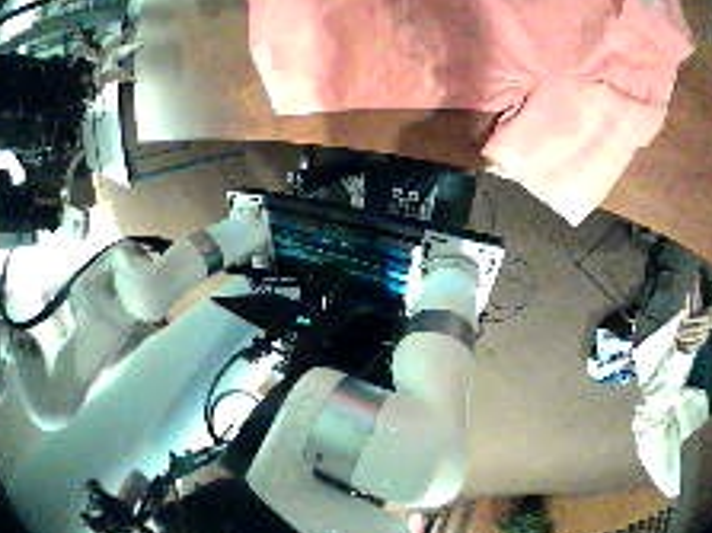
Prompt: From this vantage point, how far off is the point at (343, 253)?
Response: 471 mm

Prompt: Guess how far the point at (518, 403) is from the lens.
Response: 1378 mm

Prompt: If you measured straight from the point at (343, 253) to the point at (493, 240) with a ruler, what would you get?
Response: 273 mm

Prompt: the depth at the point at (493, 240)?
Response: 345 mm

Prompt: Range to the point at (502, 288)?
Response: 1060 mm

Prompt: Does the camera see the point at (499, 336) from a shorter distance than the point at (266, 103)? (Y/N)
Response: N

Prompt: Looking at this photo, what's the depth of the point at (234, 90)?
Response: 333 mm

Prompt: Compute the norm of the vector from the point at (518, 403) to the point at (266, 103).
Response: 2093 mm

